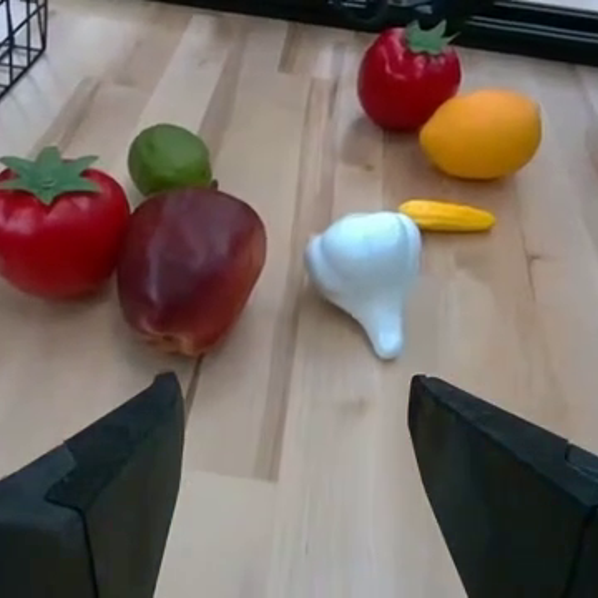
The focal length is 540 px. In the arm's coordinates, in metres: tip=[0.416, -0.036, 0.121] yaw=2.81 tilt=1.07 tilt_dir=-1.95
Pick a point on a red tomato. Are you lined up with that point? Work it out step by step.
Red tomato: pixel (52, 221)
Going straight down, the gripper lands at: (246, 571)
Gap right in the picture: about -0.091 m
Gap up in the picture: about 0.122 m
Picture right, in the arm's axes = (cos(yaw), sin(yaw)) = (cos(2.81), sin(2.81)) = (-0.946, 0.326)
Picture up, in the arm's axes = (-sin(yaw), cos(yaw)) = (-0.326, -0.946)
Move = gap right * picture right + gap up * picture up = -0.091 * (-0.946, 0.326) + 0.122 * (-0.326, -0.946) = (0.046, -0.145) m
Target = tip + move = (0.416, -0.036) + (0.046, -0.145) = (0.462, -0.181) m
Distance to move = sqrt(0.046^2 + (-0.145)^2) = 0.152 m
Lined up (within 0.02 m)? 0.152 >= 0.02, so no
